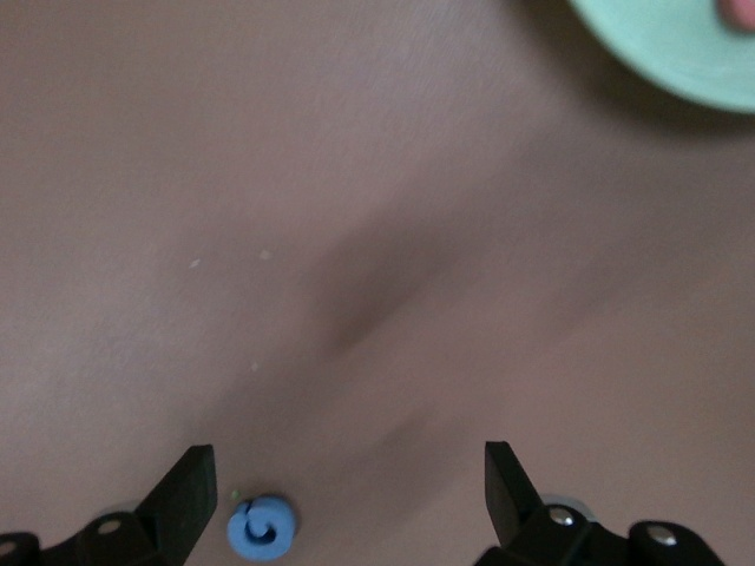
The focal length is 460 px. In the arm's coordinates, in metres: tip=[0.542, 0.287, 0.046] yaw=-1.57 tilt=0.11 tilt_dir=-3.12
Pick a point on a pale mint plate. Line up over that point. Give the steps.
Pale mint plate: pixel (677, 41)
Going straight down, the gripper lands at: (355, 387)
Offset right in the image ≈ 0.127 m
Offset up in the image ≈ 0.146 m
Image right, in the arm's axes = (cos(yaw), sin(yaw)) = (cos(-1.57), sin(-1.57)) = (0.001, -1.000)
Image up, in the arm's axes = (-sin(yaw), cos(yaw)) = (1.000, 0.001)
Move = offset right × image right + offset up × image up = 0.127 × (0.001, -1.000) + 0.146 × (1.000, 0.001) = (0.146, -0.127) m
Target = tip + move = (0.542, 0.287) + (0.146, -0.127) = (0.688, 0.160) m
Length of the move = √(0.146² + (-0.127)²) = 0.194 m
Lined up before moving (within 0.02 m)? 0.194 ≥ 0.02, so no
